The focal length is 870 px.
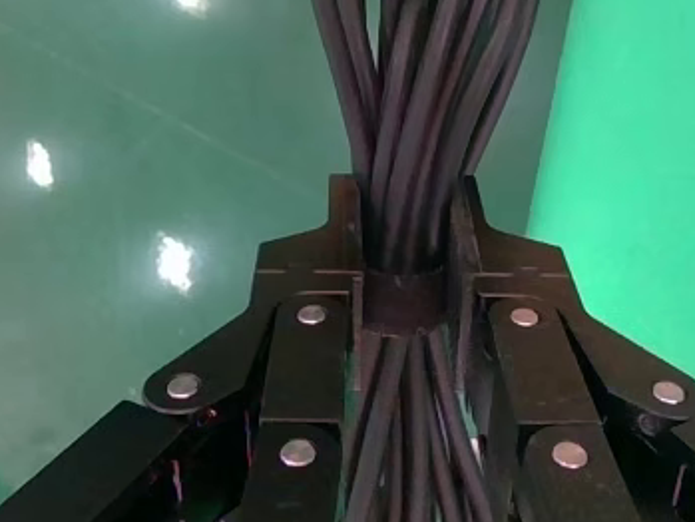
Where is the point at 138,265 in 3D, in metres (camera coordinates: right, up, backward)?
(-0.189, -0.003, -0.788)

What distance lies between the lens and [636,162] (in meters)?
0.43

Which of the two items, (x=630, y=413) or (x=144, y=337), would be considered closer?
(x=630, y=413)

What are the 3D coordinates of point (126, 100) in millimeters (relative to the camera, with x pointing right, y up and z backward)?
(-185, 135, -719)

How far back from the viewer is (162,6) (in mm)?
645

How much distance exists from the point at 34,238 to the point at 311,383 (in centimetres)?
87.2

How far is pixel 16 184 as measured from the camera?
0.91 metres

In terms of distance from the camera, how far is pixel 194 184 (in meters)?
0.69

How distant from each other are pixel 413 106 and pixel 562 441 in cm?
7.1

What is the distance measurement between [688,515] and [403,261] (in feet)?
0.23

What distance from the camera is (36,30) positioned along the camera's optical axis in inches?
31.00

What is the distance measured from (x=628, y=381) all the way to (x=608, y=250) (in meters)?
0.36

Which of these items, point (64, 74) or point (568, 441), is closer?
point (568, 441)

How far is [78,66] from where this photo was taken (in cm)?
75.5

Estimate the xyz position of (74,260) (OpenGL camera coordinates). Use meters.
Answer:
(-0.272, 0.002, -0.871)

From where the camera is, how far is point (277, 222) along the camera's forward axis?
0.63 m

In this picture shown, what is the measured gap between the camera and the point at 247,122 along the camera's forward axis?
619 mm

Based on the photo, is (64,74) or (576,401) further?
(64,74)

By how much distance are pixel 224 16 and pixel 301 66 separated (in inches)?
3.23

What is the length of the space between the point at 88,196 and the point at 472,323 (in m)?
0.73

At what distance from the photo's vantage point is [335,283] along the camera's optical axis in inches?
5.31
